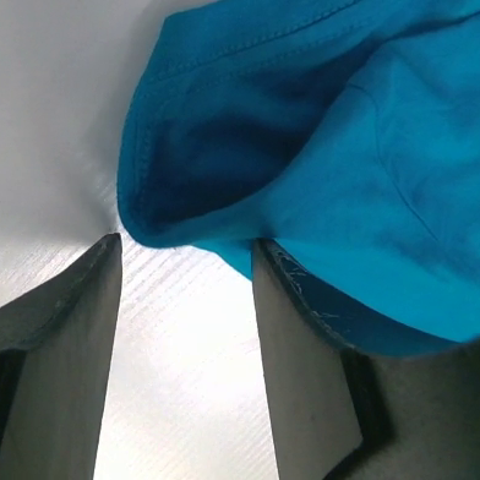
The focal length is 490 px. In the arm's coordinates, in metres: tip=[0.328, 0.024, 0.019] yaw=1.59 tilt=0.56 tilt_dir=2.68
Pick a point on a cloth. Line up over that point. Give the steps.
Cloth: at (367, 112)
Spot straight below the gripper: (172, 242)
Offset right in the picture ~ 0.066 m
Offset up in the picture ~ 0.039 m
Picture right, in the arm's axes = (cos(yaw), sin(yaw)) = (cos(1.59), sin(1.59)) = (-0.019, 1.000)
Picture up, in the arm's axes = (-sin(yaw), cos(yaw)) = (-1.000, -0.019)
Move = offset right * picture right + offset up * picture up = 0.066 * (-0.019, 1.000) + 0.039 * (-1.000, -0.019) = (-0.040, 0.065) m
New position = tip + move = (0.328, 0.024) + (-0.040, 0.065) = (0.288, 0.089) m
Length of the move = sqrt((-0.040)**2 + 0.065**2) = 0.076 m
Lined up already (within 0.02 m)? 0.076 >= 0.02, so no
